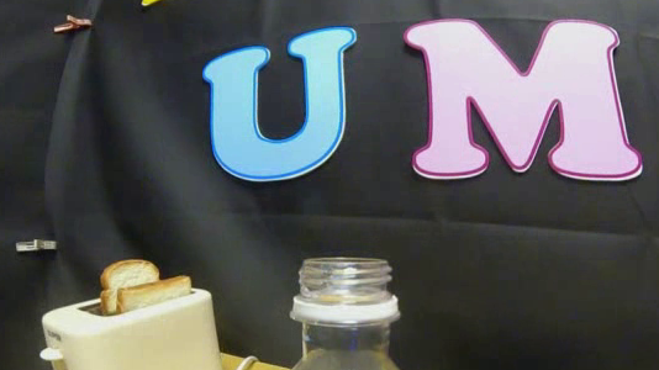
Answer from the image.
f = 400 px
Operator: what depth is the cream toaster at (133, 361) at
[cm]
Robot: 35.7 centimetres.
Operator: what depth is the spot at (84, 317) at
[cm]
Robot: 34.8 centimetres.
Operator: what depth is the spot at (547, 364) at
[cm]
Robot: 44.6 centimetres.
